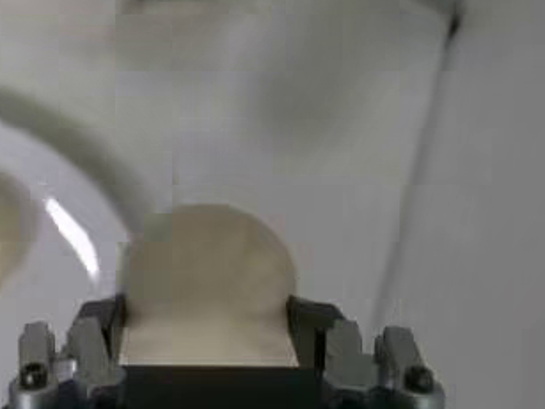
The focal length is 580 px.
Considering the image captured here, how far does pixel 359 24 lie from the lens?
56.1cm

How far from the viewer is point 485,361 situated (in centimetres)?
53.3

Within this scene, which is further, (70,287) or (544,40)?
(544,40)

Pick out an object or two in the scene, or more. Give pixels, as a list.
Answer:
- baozi (208, 280)

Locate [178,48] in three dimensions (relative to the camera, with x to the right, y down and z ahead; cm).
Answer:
(-8.1, -13.3, 48.8)

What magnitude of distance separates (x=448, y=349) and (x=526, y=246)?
0.385 ft

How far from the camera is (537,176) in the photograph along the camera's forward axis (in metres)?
0.563

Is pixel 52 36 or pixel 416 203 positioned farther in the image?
pixel 416 203

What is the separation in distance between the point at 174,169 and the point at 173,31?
119 millimetres

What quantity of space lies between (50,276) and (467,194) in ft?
1.200

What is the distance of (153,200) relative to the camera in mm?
484

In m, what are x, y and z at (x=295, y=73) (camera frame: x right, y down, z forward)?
(0.019, -0.119, 0.535)

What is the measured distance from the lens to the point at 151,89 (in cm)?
47.9

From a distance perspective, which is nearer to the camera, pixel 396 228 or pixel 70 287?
pixel 70 287

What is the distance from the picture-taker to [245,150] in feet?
1.698

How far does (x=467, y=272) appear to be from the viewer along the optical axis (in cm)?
53.7

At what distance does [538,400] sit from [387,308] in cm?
15.4

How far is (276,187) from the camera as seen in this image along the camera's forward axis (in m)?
0.531
